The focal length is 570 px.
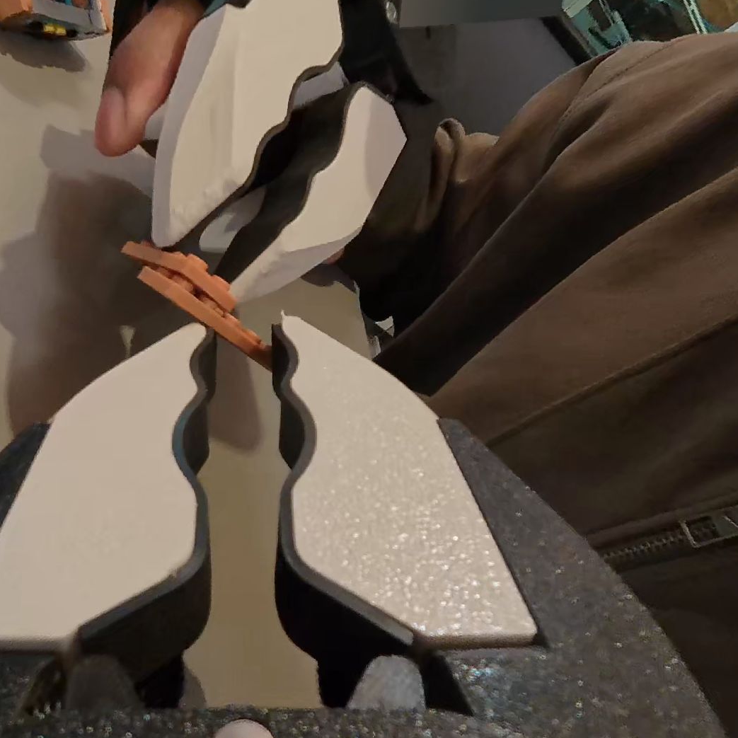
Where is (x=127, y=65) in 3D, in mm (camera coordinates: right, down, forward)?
(-63, -78, 136)

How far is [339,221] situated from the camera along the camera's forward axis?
160 millimetres

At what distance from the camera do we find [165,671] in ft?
0.483

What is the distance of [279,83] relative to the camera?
0.449ft

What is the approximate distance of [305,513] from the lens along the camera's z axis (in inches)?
3.07

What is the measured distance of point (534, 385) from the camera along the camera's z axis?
0.286 metres

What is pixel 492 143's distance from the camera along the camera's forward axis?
0.396 meters

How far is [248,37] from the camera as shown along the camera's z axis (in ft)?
0.419

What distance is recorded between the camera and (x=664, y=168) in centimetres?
30.0

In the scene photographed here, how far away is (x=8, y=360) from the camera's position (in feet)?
0.500

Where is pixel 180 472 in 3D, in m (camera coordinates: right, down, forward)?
(-0.029, 0.015, 0.080)
